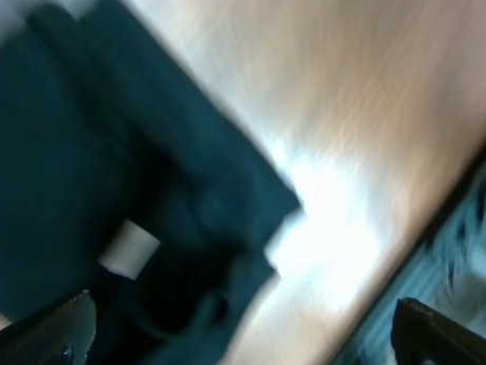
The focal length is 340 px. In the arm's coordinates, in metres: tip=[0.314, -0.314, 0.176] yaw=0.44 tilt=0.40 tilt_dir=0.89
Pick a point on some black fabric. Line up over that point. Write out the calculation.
Black fabric: at (80, 140)
Where the gripper would land: (161, 170)
Error right in the image: about -0.052 m
Error up in the image: about 0.024 m
Image right, in the arm's axes = (cos(yaw), sin(yaw)) = (cos(0.44), sin(0.44)) = (0.905, 0.426)
Image up, in the arm's axes = (-sin(yaw), cos(yaw)) = (-0.426, 0.905)
Move = error right * image right + error up * image up = -0.052 * (0.905, 0.426) + 0.024 * (-0.426, 0.905) = (-0.057, 0.000) m
Target = tip + move = (0.314, -0.314) + (-0.057, 0.000) = (0.257, -0.314) m
Length of the move = sqrt((-0.057)^2 + 0.000^2) = 0.057 m
Already lined up (within 0.02 m)? 0.057 >= 0.02, so no
